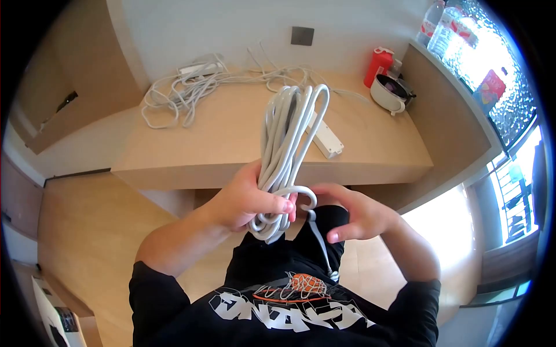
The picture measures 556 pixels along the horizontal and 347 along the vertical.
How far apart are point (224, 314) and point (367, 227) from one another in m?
0.245

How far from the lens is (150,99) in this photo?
46.9cm

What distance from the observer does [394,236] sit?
0.790ft

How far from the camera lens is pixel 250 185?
0.216 meters

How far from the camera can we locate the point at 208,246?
242 mm

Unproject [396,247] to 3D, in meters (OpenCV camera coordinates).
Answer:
(0.224, 0.113, 0.251)

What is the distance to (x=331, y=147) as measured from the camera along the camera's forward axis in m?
0.430

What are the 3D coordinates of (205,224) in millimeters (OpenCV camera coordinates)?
(-87, 52, 214)

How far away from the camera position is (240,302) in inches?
9.62

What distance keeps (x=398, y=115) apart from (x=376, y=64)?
236 millimetres

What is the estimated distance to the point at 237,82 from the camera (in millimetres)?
556

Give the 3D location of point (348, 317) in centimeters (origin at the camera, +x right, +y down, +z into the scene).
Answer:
(12.0, 21.1, 20.5)

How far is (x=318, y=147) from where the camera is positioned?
1.463ft

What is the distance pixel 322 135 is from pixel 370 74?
475 millimetres

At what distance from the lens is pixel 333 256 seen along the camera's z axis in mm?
540

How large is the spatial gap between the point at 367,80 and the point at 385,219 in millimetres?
688
